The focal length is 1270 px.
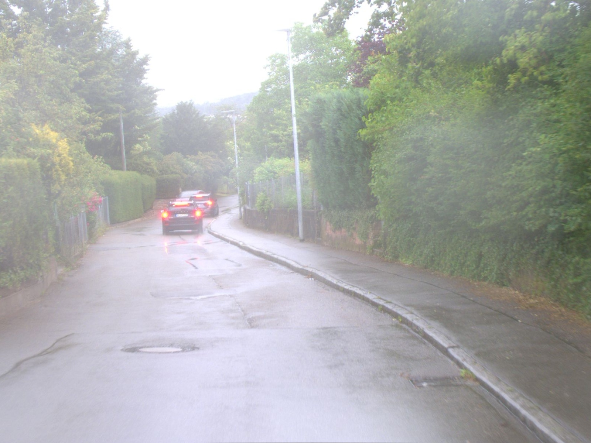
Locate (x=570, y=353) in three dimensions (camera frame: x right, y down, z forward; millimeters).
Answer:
(2383, 1136, 10967)

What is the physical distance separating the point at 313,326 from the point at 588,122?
501 cm

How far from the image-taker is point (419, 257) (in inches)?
895

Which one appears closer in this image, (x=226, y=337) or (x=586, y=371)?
(x=586, y=371)

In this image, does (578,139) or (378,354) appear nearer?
(578,139)

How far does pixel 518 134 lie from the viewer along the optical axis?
1528 centimetres

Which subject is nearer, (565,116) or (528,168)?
(565,116)

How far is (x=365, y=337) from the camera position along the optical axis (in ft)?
45.2

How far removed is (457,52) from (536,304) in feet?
10.1

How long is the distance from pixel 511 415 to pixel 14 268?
10.3m

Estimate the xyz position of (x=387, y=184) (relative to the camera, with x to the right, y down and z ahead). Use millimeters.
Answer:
(1691, -679, 23215)

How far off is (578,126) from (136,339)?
223 inches

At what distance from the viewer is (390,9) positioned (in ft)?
48.4

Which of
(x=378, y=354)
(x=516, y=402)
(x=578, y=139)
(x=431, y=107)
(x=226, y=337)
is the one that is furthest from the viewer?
(x=431, y=107)

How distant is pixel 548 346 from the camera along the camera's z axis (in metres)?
11.3

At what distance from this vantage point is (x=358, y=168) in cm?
2723

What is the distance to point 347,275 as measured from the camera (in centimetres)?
2208

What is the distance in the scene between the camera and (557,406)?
8523mm

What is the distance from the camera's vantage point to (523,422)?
8.32 meters

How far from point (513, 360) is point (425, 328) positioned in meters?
2.98

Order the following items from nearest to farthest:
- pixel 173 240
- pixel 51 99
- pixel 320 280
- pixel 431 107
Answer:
pixel 431 107, pixel 320 280, pixel 51 99, pixel 173 240

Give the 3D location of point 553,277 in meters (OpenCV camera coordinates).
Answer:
(3.03, 0.66, 14.85)

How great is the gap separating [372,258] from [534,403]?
57.6 ft
